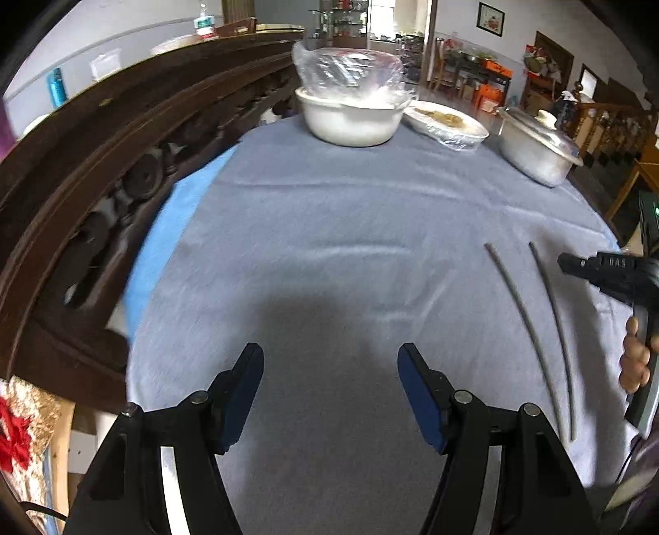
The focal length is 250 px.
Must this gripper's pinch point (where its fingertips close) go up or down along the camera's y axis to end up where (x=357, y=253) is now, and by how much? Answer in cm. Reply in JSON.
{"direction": "up", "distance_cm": 6.2}

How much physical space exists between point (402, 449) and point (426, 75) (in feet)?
15.86

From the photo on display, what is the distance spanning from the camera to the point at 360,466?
137 mm

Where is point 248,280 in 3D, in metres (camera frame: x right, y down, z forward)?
(-0.072, -0.002, 0.216)

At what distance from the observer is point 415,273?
0.22 metres

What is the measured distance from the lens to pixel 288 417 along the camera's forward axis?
0.16m

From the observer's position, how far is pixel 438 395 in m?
0.08

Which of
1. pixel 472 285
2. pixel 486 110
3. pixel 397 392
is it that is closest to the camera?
pixel 397 392

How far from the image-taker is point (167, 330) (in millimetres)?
186

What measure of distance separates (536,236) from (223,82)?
0.55 meters

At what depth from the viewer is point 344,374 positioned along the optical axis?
174mm

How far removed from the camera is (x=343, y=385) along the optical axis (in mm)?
170

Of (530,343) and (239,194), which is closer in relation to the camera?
(530,343)

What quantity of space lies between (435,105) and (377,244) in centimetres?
49.2

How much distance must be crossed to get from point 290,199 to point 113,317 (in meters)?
0.26

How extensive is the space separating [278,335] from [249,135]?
37.4cm

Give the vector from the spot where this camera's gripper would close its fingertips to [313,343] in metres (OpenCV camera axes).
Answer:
(-0.012, 0.011, 0.057)

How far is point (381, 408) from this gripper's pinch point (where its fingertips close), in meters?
0.07

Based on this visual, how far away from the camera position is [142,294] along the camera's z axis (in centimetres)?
20.4

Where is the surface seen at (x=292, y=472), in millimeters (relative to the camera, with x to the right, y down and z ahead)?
(-25, 128, 134)

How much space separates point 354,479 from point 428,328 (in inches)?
5.13

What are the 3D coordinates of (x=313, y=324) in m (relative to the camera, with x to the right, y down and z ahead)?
(-0.012, 0.033, 0.195)

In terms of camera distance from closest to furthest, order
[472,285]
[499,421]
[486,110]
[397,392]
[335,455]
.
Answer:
[499,421], [335,455], [397,392], [472,285], [486,110]

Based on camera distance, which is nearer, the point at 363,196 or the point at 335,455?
the point at 335,455

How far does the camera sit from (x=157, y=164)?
0.811 ft

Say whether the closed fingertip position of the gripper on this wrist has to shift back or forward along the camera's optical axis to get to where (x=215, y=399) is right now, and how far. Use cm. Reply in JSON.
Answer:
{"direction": "back", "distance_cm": 5.8}

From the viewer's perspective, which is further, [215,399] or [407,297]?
[407,297]
